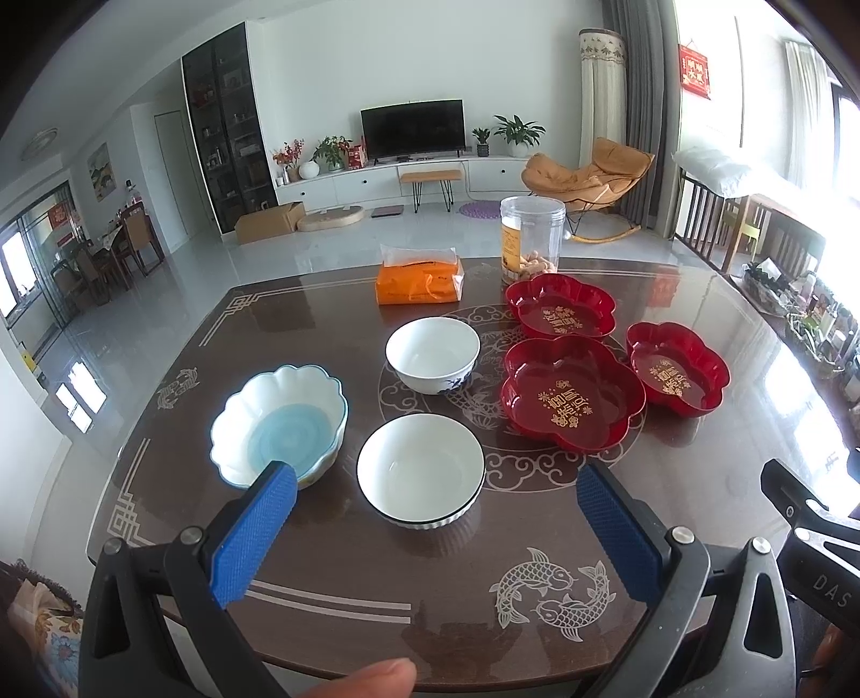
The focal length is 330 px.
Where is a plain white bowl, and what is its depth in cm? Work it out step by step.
Position in the image: (419, 469)
Opposite edges: (357, 471), (484, 471)
Size in pixels = 484 - 357 = 127 px
Physical size ≈ 11.3 cm
Depth = focal length * physical size / size in pixels = 330 * 11.3 / 127 = 29.4 cm
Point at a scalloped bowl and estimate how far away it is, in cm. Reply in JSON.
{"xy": [288, 415], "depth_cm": 39.3}
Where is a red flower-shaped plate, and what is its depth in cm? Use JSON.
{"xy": [568, 393], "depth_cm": 38.9}
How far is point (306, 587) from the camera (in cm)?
25.0
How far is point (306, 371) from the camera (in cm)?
39.5
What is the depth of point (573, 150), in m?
2.29
